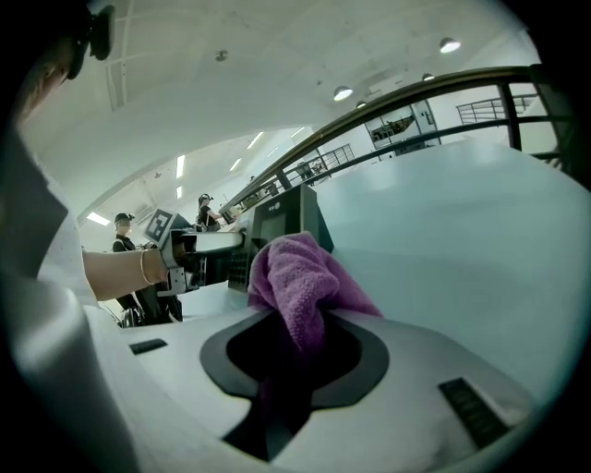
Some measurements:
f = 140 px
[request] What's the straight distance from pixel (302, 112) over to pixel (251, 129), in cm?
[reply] 187.6 cm
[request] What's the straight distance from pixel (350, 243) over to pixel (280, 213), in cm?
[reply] 10.6 cm
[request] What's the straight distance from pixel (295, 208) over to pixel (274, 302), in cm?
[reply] 9.6 cm
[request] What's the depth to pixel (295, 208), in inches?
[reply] 5.8 in
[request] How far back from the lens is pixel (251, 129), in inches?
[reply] 99.2 in
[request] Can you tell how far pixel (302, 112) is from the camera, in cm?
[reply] 328.9 cm
